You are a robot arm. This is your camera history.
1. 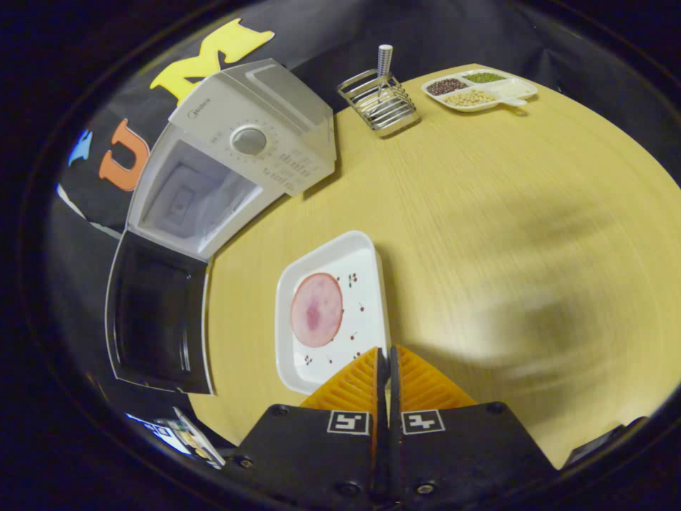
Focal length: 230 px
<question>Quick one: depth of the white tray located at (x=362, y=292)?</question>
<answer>Approx. 19.0 centimetres</answer>
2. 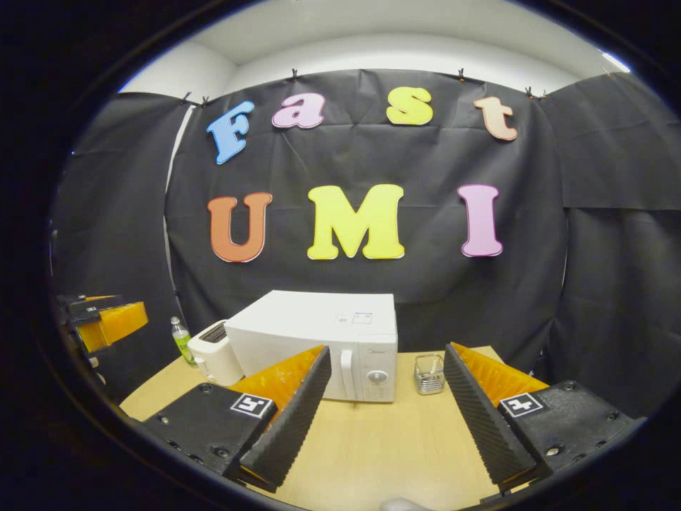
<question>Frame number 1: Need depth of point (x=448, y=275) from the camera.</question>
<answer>Approx. 16.3 centimetres</answer>
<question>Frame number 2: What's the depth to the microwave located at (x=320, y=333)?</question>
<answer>Approx. 45.5 centimetres</answer>
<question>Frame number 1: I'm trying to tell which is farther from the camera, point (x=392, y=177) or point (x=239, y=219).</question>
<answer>Point (x=239, y=219)</answer>
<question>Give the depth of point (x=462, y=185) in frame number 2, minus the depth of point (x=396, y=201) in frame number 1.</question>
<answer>50.8 centimetres</answer>
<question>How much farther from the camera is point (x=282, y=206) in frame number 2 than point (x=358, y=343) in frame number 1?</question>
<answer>65.6 centimetres</answer>
